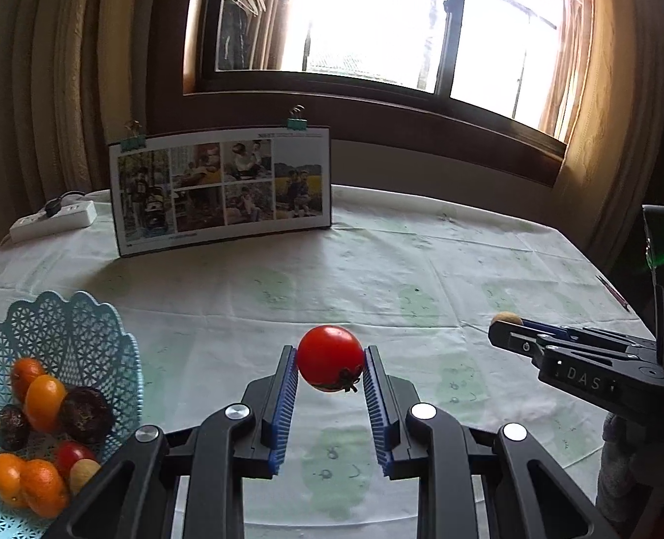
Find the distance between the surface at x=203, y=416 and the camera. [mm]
Around 181 mm.
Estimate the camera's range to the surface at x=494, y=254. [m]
Around 0.44 m.
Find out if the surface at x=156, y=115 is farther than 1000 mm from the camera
No.
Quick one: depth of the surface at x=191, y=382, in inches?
Around 8 in.
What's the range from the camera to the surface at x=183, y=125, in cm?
Around 67 cm.
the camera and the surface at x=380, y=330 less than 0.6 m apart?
Yes.
